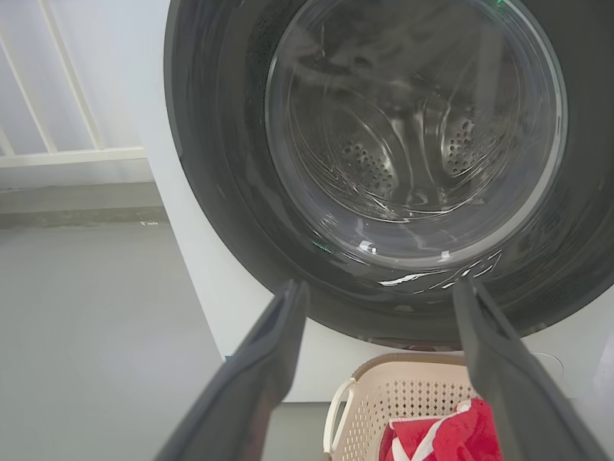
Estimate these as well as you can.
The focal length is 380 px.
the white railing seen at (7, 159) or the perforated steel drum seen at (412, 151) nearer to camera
the perforated steel drum
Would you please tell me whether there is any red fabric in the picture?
Yes, there is.
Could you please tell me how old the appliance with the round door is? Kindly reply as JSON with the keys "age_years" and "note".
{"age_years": null, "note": "The appliance's age can't be told from the photo."}
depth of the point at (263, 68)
about 39.0 cm
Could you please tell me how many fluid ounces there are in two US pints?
There are 32 US fluid ounces in two US pints.
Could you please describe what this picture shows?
A gripper's two dark fingers reach toward the round glass door of a white front-loading washer or dryer, with a beige basket holding red and white fabric below it.
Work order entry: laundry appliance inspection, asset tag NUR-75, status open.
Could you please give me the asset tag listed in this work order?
NUR-75
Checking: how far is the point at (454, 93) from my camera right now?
about 39.5 cm
